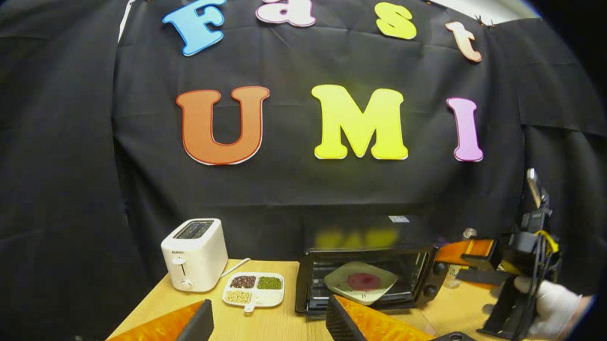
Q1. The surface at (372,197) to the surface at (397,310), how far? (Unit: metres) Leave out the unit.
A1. 0.424

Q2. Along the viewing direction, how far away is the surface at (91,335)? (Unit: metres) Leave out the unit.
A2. 0.349

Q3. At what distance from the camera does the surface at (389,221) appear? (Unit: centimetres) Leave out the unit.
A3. 54.8

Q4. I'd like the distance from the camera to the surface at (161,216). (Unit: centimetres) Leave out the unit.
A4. 69.7

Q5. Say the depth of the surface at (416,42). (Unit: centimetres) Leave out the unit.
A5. 76.1

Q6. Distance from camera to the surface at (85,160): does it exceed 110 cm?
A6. nope

